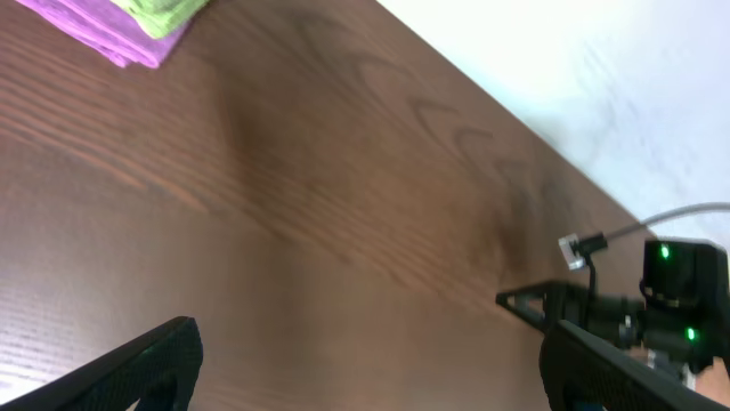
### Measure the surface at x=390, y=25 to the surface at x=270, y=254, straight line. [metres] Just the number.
0.358

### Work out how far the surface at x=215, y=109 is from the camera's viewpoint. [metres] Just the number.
0.388

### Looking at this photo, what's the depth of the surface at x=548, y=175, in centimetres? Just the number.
72.2

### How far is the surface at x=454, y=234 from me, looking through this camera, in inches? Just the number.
22.5

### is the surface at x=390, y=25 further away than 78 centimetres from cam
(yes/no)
No

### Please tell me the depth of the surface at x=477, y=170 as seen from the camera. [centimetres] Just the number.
60.9

